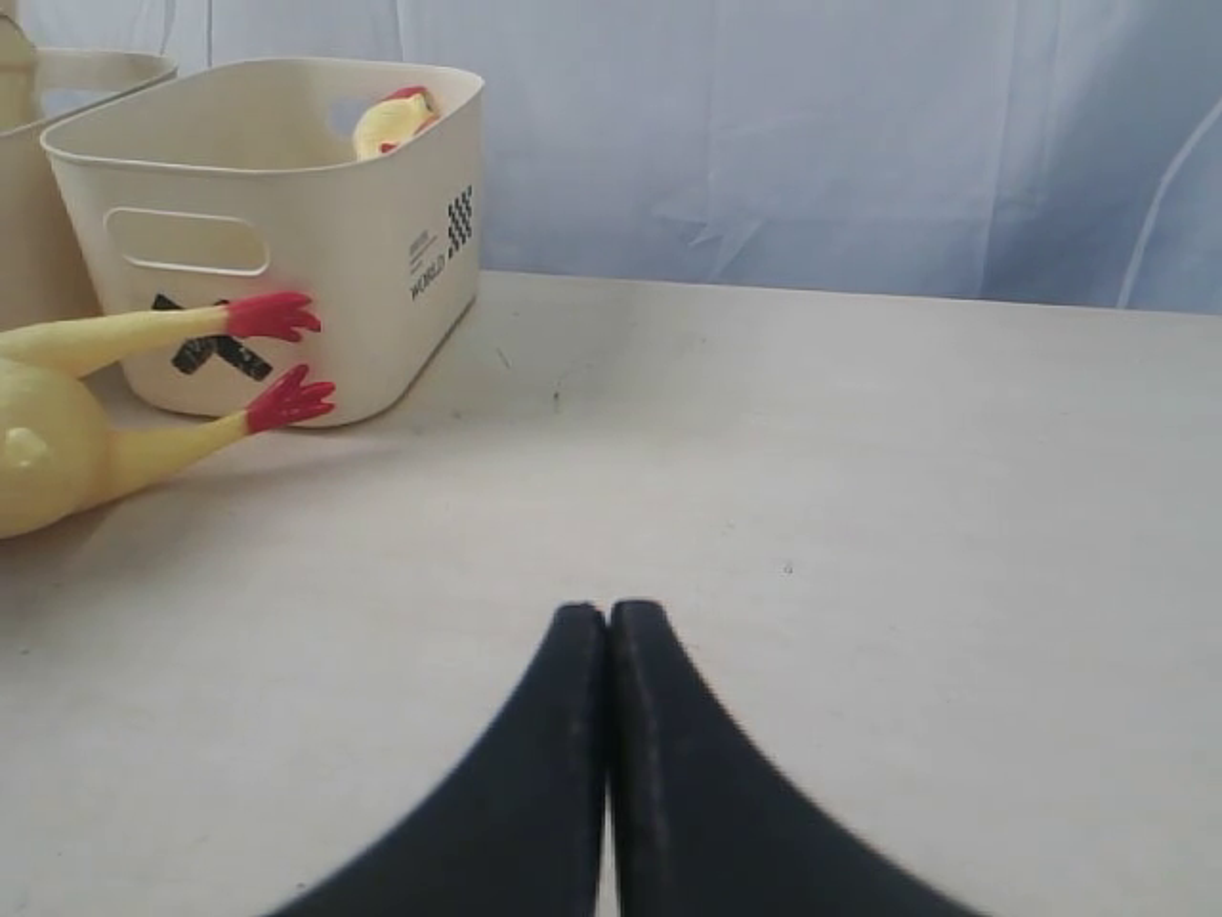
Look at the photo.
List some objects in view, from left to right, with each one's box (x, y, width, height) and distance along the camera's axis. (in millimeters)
- yellow rubber chicken: [0, 292, 334, 247]; 387 mm
- beige plastic basket: [0, 50, 178, 281]; 497 mm
- beige plastic basket: [42, 57, 441, 369]; 416 mm
- yellow rubber chicken: [353, 86, 86, 74]; 591 mm

